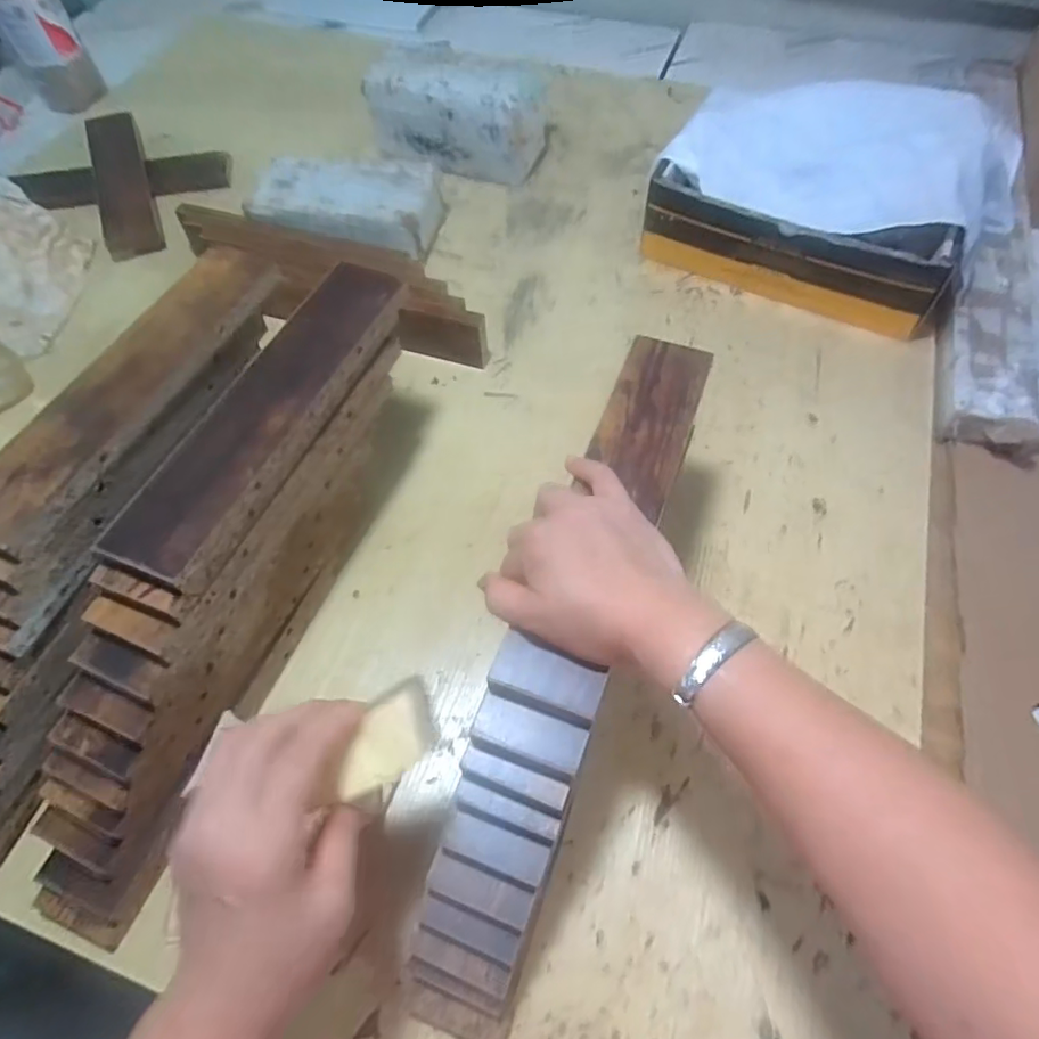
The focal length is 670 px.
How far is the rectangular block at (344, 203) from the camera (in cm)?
77.1
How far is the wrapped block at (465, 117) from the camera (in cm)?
84.7
